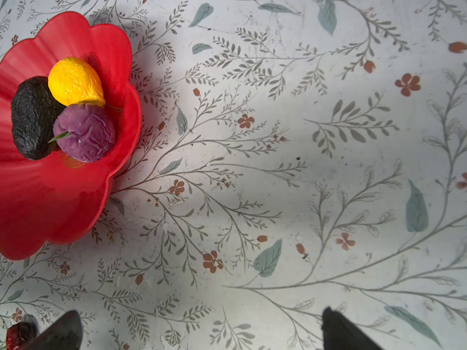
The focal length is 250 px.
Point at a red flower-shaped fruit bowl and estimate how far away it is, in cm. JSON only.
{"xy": [38, 201], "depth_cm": 30.2}
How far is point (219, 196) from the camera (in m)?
0.233
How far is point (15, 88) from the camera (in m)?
0.317
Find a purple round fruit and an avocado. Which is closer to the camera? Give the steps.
Purple round fruit: pixel (87, 142), depth ≈ 24.5 cm
Avocado: pixel (36, 109), depth ≈ 27.4 cm
Comparison: 24.5 < 27.4
Answer: purple round fruit
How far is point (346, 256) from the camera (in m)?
0.188
